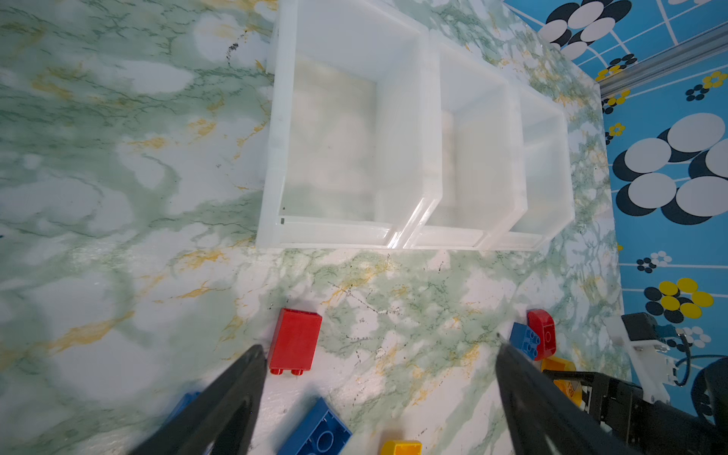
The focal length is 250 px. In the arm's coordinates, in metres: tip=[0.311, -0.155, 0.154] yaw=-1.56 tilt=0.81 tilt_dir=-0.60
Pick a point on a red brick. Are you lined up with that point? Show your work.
Red brick: at (295, 340)
Where the gripper would land if lowered straight down: (288, 303)
Error right in the image ≈ 0.004 m
Error up in the image ≈ -0.025 m
Image right, in the arm's axes = (cos(yaw), sin(yaw)) = (cos(-1.56), sin(-1.56)) = (0.011, -1.000)
Image up, in the arm's axes = (-sin(yaw), cos(yaw)) = (1.000, 0.011)
Move = error right × image right + error up × image up = 0.004 × (0.011, -1.000) + (-0.025) × (1.000, 0.011) = (-0.025, -0.004) m
New position = tip + move = (0.311, -0.155) + (-0.025, -0.004) = (0.286, -0.159) m
Distance to move = √((-0.025)² + (-0.004)²) = 0.025 m
Lined up (within 0.02 m)? 0.025 ≥ 0.02, so no
